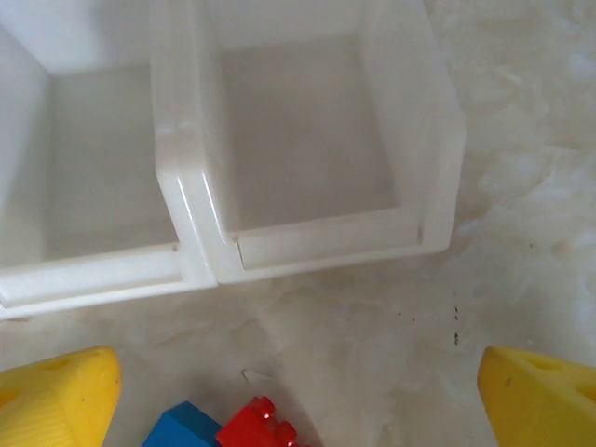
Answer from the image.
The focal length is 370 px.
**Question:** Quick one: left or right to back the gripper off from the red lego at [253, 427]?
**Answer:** right

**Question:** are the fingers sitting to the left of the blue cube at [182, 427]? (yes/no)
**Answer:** no

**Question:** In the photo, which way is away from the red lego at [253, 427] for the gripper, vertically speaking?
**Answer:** up

